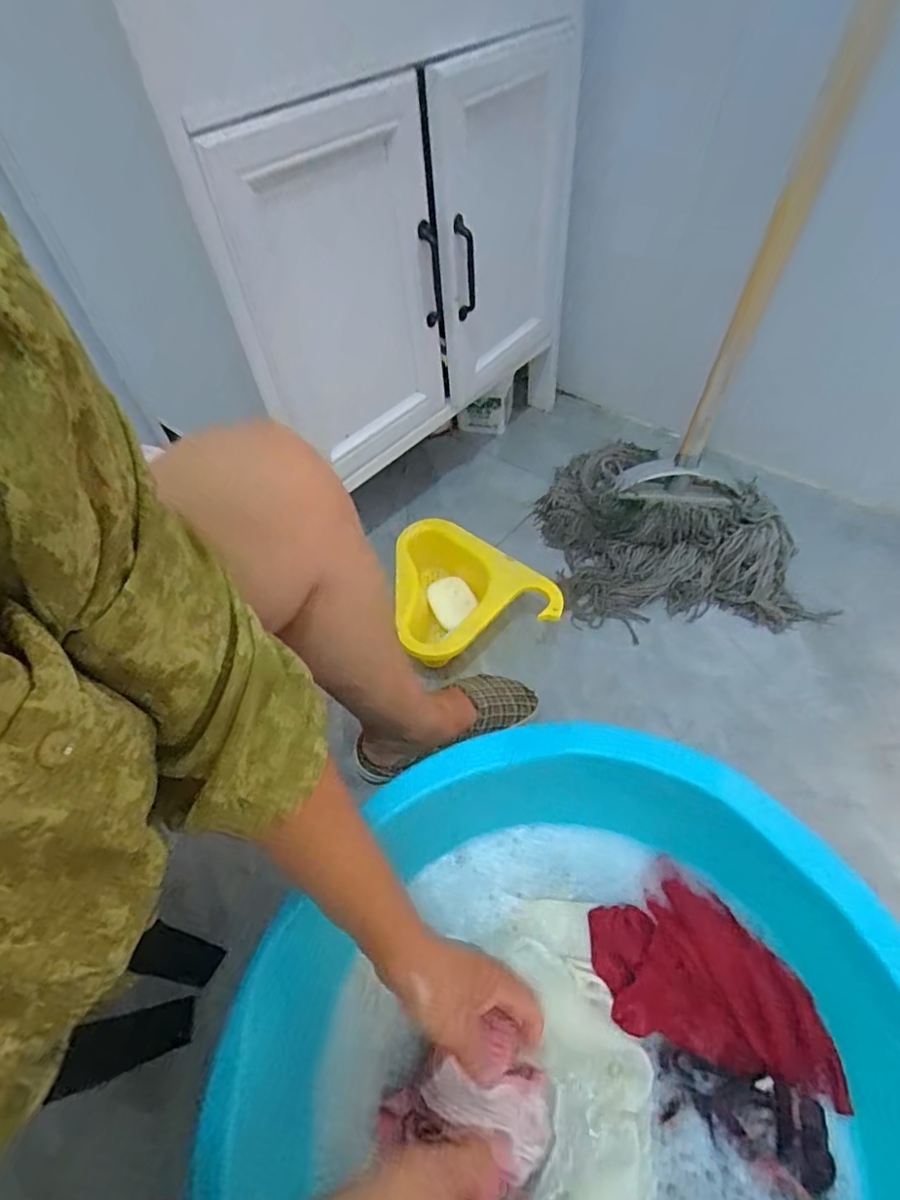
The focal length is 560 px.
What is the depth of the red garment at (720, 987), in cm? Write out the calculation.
Endpoints: (634, 905), (845, 1115)
True span ≈ 24.5 cm
Span in the image = √((845 − 634)² + (1115 − 905)²) = 298 px
Distance from the camera = focal length × true span ÷ span in the image = 560 × 24.5 ÷ 298 = 46.0 cm
